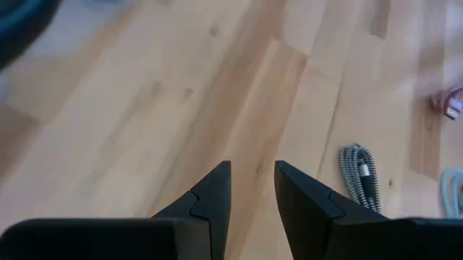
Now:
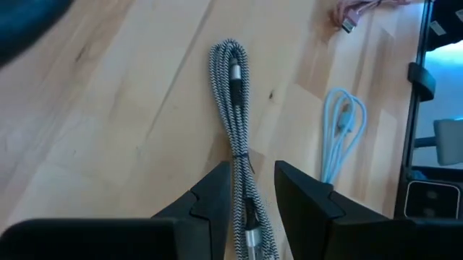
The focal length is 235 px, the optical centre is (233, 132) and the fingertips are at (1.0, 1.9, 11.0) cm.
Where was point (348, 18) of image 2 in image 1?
[451, 107]
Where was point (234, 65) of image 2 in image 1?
[362, 164]
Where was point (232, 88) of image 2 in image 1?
[363, 182]
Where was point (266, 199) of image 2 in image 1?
out of view
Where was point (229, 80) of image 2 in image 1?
[359, 175]
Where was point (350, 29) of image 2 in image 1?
[454, 116]
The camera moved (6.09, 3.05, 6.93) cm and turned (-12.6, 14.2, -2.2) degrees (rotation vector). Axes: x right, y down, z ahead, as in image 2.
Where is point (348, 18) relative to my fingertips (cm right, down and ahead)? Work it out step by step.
Match in image 1: (451, 107)
Lens distortion: small
Without the rotation = (451, 107) rotated by (12.6, -14.2, 2.2) degrees = (369, 68)
Parallax in y = 68 - 18 = 50 px
Pixels from centre = 68 - 132 = -64 px
Depth = (focal length · move down - pixels from centre · move ahead) / parallax = (235 · 3.05 - (-64) · 6.93) / 50 = (716.75 - (-443.52)) / 50 = 1160.27 / 50 = 23.2 cm
Right of the camera ≈ 11.5 cm
Down from the camera ≈ -11.4 cm
Offset = (right, down, depth) - fingertips = (11.5, -11.4, 23.2) - (1.0, 1.9, 11.0) = (10.5, -13.3, 12.2) cm
Between the fingers? no
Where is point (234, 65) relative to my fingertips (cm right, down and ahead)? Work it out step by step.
Match in image 1: (362, 164)
Lens distortion: small
Without the rotation = (362, 164) rotated by (12.6, -14.2, 2.2) degrees = (293, 115)
Parallax in x = 293 - 234 = 59 px
Pixels from centre = 293 - 233 = 60 px
Depth = (focal length · move right - pixels from centre · move ahead) / parallax = (235 · 6.09 - 60 · 6.93) / 59 = (1431.15 - 415.8) / 59 = 1015.35 / 59 = 17.2 cm
Right of the camera = (x - centre x) · depth / focal length = (234 - 233) · 17.2 / 235 = 0.1 cm
Down from the camera = (y - centre y) · depth / focal length = (65 - 132) · 17.2 / 235 = -4.9 cm
Offset = (right, down, depth) - fingertips = (0.1, -4.9, 17.2) - (1.0, 1.9, 11.0) = (-0.9, -6.8, 6.2) cm
Between the fingers? no
